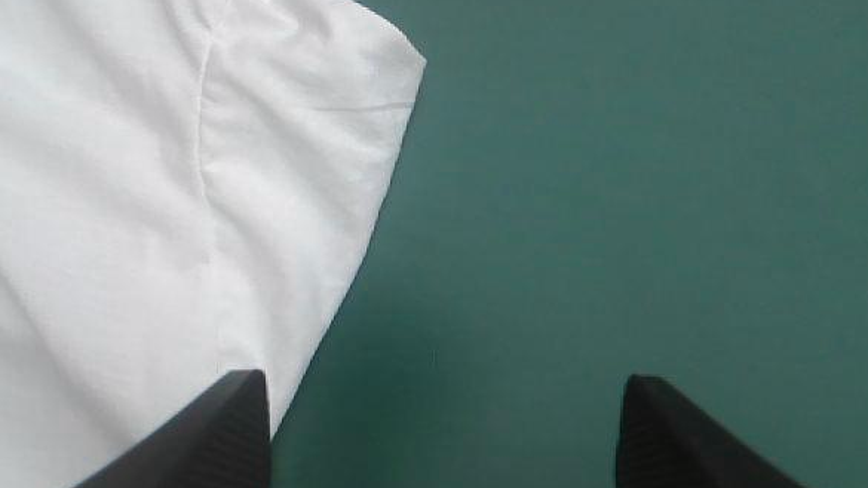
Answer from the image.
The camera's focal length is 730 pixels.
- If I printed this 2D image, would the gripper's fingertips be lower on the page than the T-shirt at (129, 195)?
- yes
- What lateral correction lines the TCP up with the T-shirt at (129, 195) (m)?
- 0.117m left
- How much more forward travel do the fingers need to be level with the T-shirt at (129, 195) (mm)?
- 161mm
